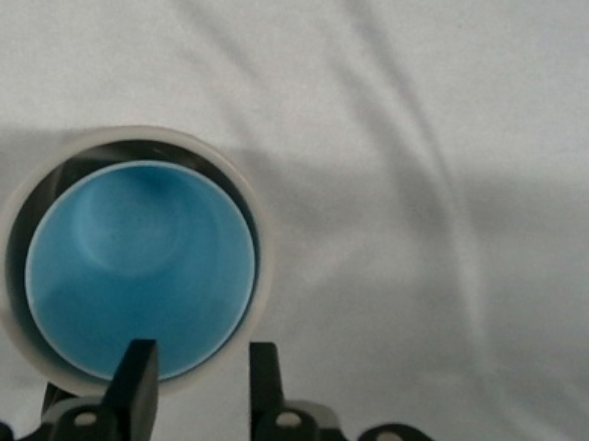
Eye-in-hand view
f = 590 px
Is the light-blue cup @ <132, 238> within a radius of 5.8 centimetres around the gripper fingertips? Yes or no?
no
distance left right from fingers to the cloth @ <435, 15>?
Centering the tool tip on the cloth @ <435, 15> calls for a sideways translation of 11.1 centimetres right.
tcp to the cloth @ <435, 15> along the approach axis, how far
The forward offset of the cloth @ <435, 15> from the gripper's fingertips along the approach axis is 15.0 centimetres.
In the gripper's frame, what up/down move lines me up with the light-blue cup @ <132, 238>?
The up/down move of the end effector in its own frame that lines it up with the light-blue cup @ <132, 238> is 2.1 centimetres up.
